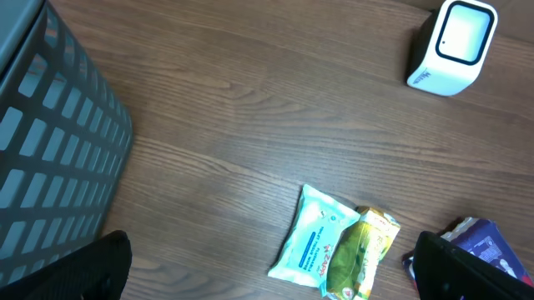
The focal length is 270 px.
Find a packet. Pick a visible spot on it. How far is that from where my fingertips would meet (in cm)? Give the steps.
Where the fingertips would meet: pixel (265, 246), depth ≈ 9.5 cm
Packet: pixel (323, 217), depth ≈ 37.3 cm
Forward = object depth − fingertip depth = 37.3 − 9.5 = 27.8 cm
Right of the fingertips ≈ 7.6 cm
Down from the fingertips ≈ 5.8 cm
Distance = √(forward² + right² + down²) = √(27.8² + 7.6² + 5.8²) = 29.4 cm
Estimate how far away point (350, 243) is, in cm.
36.4
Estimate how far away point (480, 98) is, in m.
0.47
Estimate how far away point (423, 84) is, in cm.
44.3
